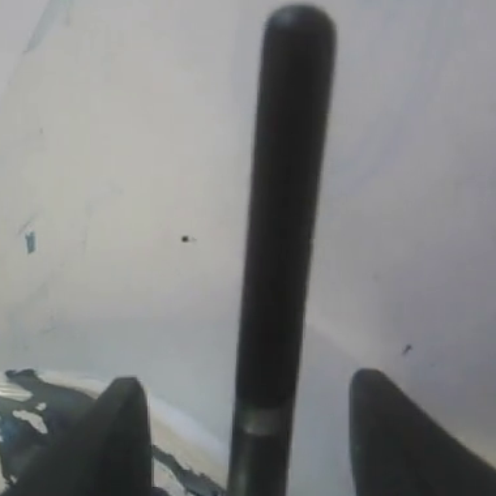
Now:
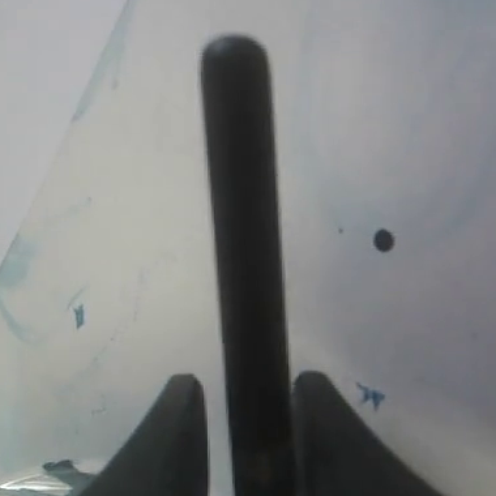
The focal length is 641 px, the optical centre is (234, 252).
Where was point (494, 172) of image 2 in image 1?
[397, 135]
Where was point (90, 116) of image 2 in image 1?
[42, 50]
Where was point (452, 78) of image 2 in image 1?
[368, 48]
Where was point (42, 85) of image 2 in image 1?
out of view
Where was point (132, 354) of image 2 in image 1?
[80, 280]
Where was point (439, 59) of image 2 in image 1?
[358, 29]
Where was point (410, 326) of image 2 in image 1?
[323, 266]
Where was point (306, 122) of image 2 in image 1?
[242, 75]
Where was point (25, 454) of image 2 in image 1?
out of view
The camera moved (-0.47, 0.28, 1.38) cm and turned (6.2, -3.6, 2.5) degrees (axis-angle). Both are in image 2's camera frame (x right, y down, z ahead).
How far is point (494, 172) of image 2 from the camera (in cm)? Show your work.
In image 1: (397, 135)
Lens distortion: small
With the camera's turn undone = (397, 135) rotated by (-6.2, 3.6, -2.5) degrees = (434, 196)
Parallax in x = 434 - 494 = -60 px
Pixels from centre = 434 - 234 = 200 px
Depth = (focal length * move right - pixels from centre * move ahead) / parallax = (641 * (-0.47) - 200 * 1.38) / (-60) = (-301.27 - 276) / (-60) = -577.27 / (-60) = 9.6 cm
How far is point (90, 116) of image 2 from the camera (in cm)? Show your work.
In image 1: (42, 50)
Lens distortion: small
With the camera's turn undone = (42, 50) rotated by (-6.2, 3.6, -2.5) degrees = (83, 134)
Parallax in y = 134 - 116 = 18 px
Pixels from centre = 134 - 252 = -118 px
Depth = (focal length * move down - pixels from centre * move ahead) / parallax = (641 * 0.28 - (-118) * 1.38) / 18 = (179.48 - (-162.84)) / 18 = 342.32 / 18 = 19.0 cm
